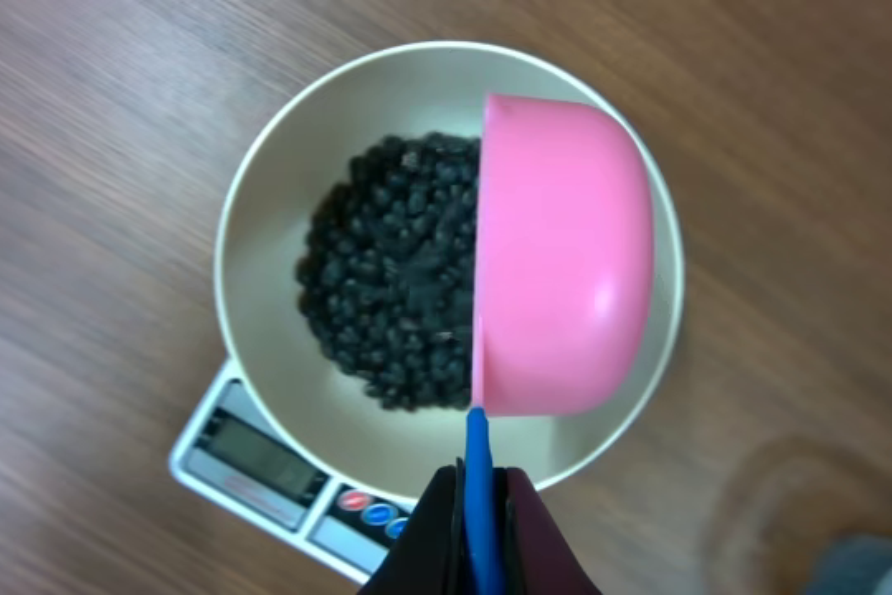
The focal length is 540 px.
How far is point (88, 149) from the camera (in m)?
0.276
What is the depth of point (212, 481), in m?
0.266
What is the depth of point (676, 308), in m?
0.200
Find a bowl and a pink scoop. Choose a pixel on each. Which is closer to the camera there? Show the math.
Bowl: at (410, 91), depth ≈ 21.6 cm
Pink scoop: at (564, 250), depth ≈ 10.6 cm
Comparison: 10.6 < 21.6
Closer: pink scoop
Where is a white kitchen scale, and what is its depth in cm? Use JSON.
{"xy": [233, 461], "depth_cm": 26.5}
